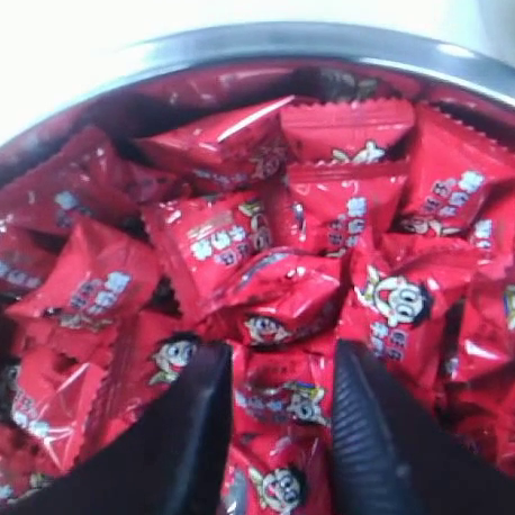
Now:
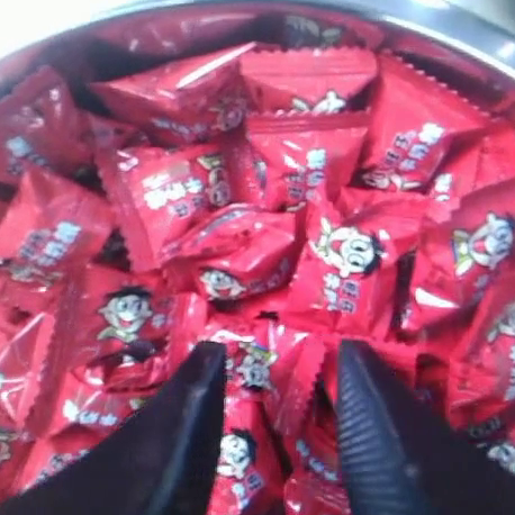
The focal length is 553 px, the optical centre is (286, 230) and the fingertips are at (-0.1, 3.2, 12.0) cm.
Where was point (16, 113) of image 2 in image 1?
[63, 169]
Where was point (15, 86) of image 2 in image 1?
[62, 145]
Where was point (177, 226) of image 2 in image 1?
[223, 274]
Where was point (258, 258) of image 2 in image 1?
[303, 304]
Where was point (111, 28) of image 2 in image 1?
[151, 86]
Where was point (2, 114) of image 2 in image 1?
[50, 171]
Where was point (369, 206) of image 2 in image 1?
[413, 253]
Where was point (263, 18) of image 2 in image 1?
[300, 72]
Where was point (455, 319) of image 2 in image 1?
[504, 370]
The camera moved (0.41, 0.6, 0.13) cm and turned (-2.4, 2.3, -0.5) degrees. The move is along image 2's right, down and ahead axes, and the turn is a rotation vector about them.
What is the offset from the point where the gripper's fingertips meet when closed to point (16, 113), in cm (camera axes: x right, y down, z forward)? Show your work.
Same point in image 1: (63, 169)
Lens distortion: small
Corrected for the turn = (63, 169) rotated by (2.4, -2.3, 0.5) degrees = (36, 142)
Shift in y = 142 - 113 = 29 px
Pixels from centre = 142 - 230 = -88 px
Depth = (focal length × move down - pixels from centre × move ahead) / shift = (553 × 0.6 - (-88) × 0.13) / 29 = (331.8 - (-11.44)) / 29 = 343.24 / 29 = 11.8 cm
Right of the camera = (x - centre x) × depth / focal length = (16 - 286) × 11.8 / 553 = -5.8 cm
Down from the camera = (y - centre y) × depth / focal length = (113 - 230) × 11.8 / 553 = -2.5 cm
From the fingertips = (right, down, depth) - fingertips = (-5.8, -2.5, 11.8) - (-0.1, 3.2, 12.0) = (-5.7, -5.7, -0.2) cm
Between the fingers? no
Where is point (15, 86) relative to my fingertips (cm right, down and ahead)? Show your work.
Same point in image 1: (62, 145)
Lens distortion: small
Corrected for the turn = (62, 145) rotated by (2.4, -2.3, 0.5) degrees = (35, 117)
Shift in y = 117 - 86 = 31 px
Pixels from centre = 117 - 230 = -113 px
Depth = (focal length × move down - pixels from centre × move ahead) / shift = (553 × 0.6 - (-113) × 0.13) / 31 = (331.8 - (-14.69)) / 31 = 346.49 / 31 = 11.2 cm
Right of the camera = (x - centre x) × depth / focal length = (15 - 286) × 11.2 / 553 = -5.5 cm
Down from the camera = (y - centre y) × depth / focal length = (86 - 230) × 11.2 / 553 = -2.9 cm
From the fingertips = (right, down, depth) - fingertips = (-5.5, -2.9, 11.2) - (-0.1, 3.2, 12.0) = (-5.4, -6.1, -0.8) cm
Between the fingers? no
